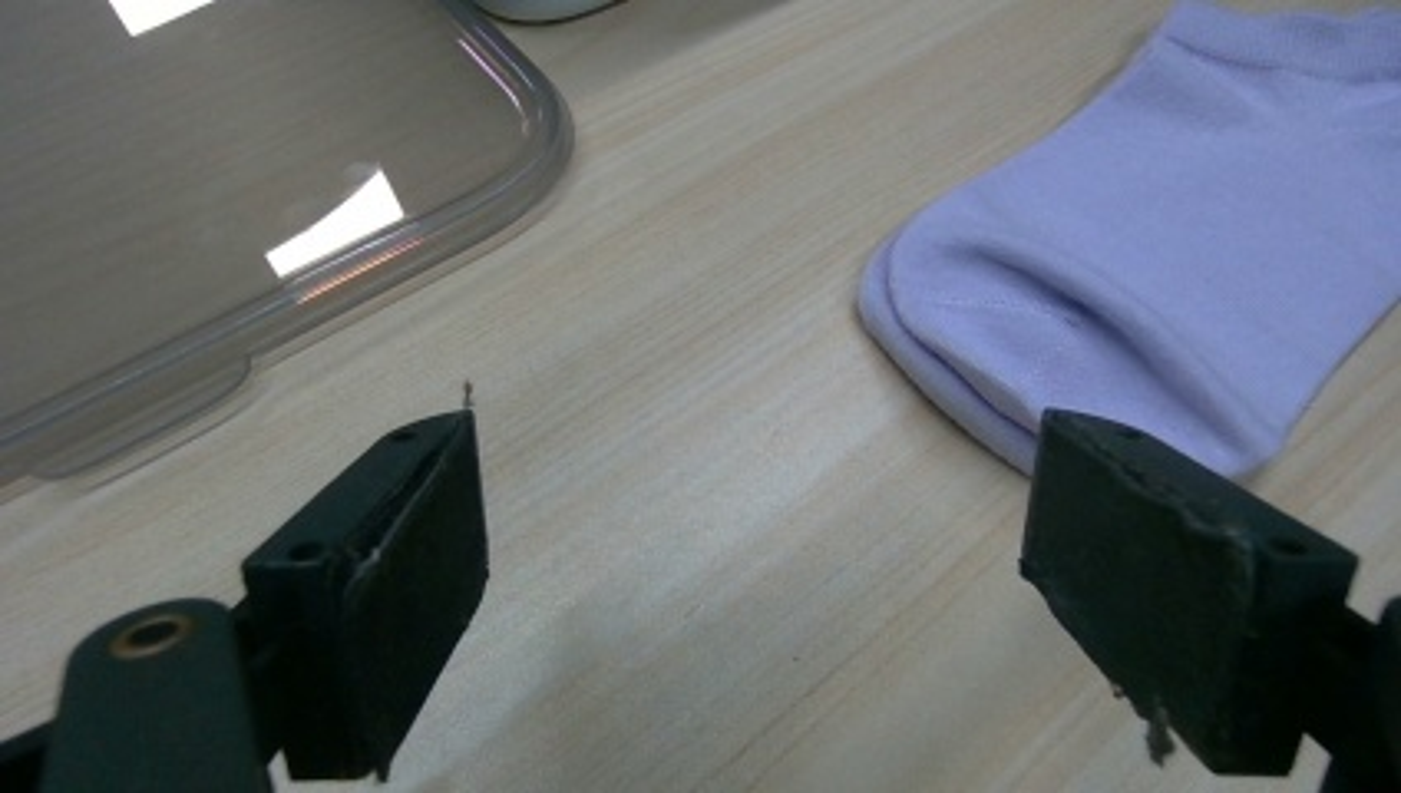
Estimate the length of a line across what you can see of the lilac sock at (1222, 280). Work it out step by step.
Physical size: about 9.4 cm
Endpoints: (1084, 109), (1313, 392)
Apparent size = sqrt((1313 - 1084)^2 + (392 - 109)^2) = 364 px
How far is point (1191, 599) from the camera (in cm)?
6.7
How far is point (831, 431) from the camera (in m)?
0.148
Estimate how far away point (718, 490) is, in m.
0.141
